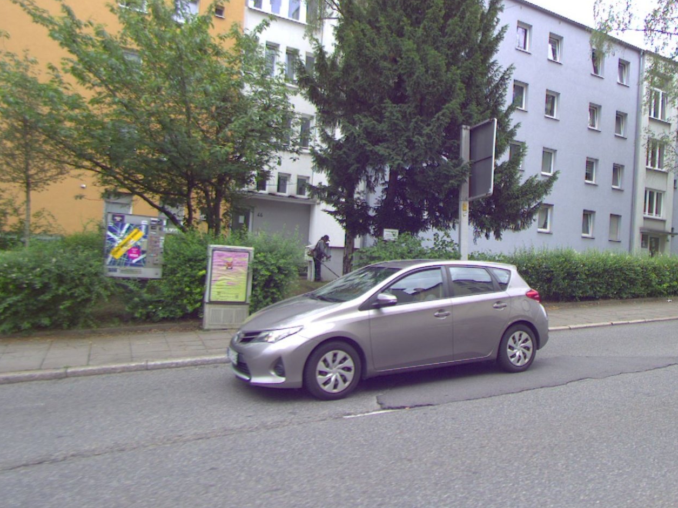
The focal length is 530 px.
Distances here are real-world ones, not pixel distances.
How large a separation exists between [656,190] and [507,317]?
28.2 m

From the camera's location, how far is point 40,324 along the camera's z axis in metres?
9.11

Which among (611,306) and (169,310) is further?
(611,306)

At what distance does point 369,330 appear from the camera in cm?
591

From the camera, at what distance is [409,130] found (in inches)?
442

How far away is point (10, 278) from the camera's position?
859cm

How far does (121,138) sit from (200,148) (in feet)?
6.80

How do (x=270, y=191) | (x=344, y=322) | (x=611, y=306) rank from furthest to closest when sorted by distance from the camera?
(x=270, y=191)
(x=611, y=306)
(x=344, y=322)

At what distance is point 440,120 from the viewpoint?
10.7m

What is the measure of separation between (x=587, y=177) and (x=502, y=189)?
15940mm

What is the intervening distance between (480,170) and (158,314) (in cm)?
698

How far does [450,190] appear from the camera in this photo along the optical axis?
13.4 metres

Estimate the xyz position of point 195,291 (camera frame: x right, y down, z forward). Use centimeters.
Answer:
(-247, 63, 973)

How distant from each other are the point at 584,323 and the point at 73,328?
31.0 ft

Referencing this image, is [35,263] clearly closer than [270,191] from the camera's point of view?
Yes

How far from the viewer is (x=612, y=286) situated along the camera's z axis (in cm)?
1440

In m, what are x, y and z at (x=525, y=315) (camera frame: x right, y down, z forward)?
(2.51, 0.79, 6.90)

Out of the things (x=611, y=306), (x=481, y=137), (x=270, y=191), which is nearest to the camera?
(x=481, y=137)

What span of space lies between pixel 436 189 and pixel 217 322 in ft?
17.7

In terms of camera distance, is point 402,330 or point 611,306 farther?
point 611,306

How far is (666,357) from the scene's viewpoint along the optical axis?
282 inches

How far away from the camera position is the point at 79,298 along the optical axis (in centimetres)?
919

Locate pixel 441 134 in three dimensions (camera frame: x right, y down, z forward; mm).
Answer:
(2388, -2676, 12089)
